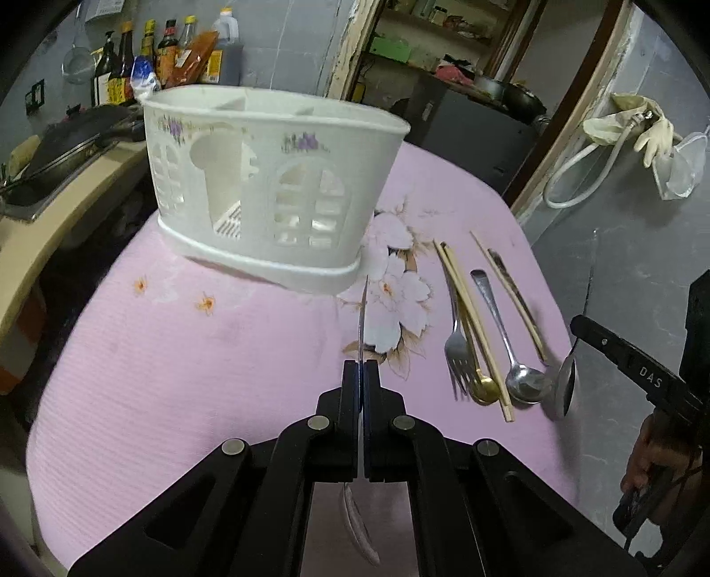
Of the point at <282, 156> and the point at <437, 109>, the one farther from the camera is the point at <437, 109>.
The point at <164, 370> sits 13.9 cm from the camera.
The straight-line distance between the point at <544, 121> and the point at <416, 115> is 61.9 cm.
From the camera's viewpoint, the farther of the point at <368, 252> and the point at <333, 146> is the point at <368, 252>.
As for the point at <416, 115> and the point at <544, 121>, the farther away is the point at <416, 115>.
